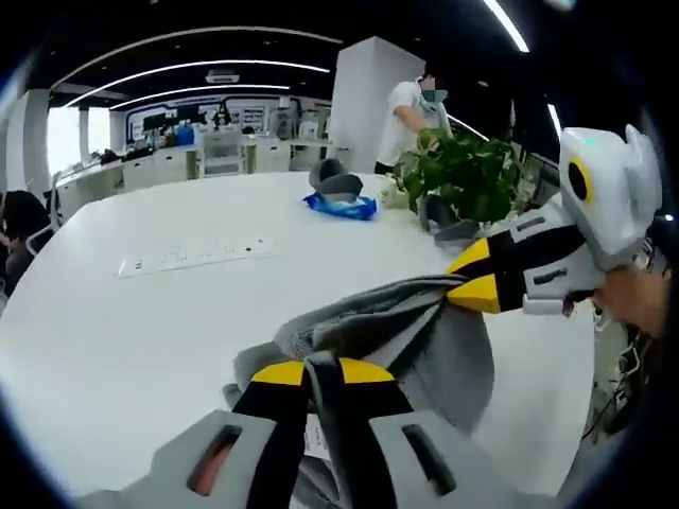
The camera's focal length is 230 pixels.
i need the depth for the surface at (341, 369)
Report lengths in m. Around 0.093 metres
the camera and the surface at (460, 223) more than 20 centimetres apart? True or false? True
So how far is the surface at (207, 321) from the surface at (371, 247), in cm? Around 31.0 centimetres
